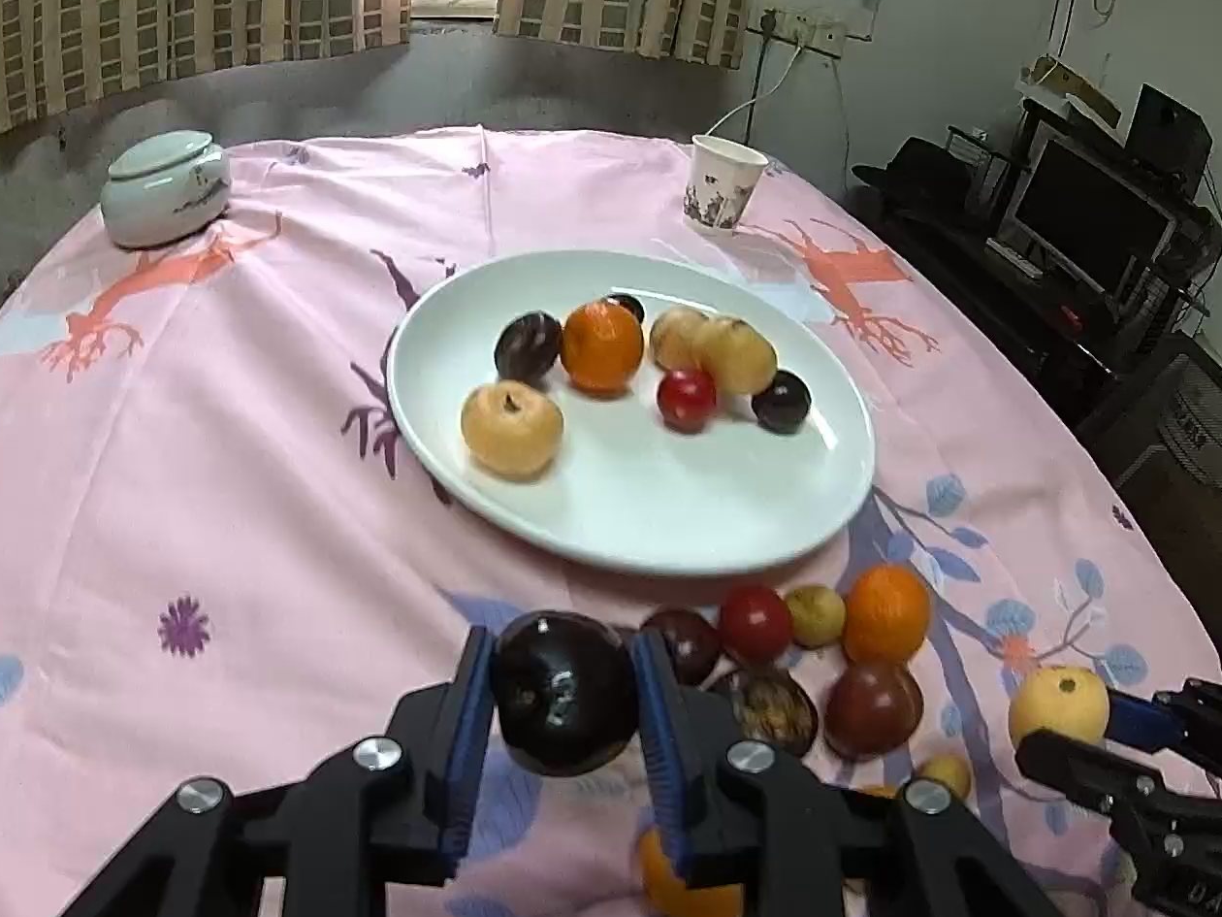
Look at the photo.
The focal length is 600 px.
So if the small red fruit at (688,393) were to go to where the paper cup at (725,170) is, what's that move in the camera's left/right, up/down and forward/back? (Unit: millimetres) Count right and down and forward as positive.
+80, -230, +160
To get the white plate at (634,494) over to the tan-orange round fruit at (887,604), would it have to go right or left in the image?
right
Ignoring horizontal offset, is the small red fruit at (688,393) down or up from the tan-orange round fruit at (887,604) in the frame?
up
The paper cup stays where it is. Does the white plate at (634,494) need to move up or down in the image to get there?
up
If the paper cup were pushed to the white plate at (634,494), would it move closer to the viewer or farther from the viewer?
closer
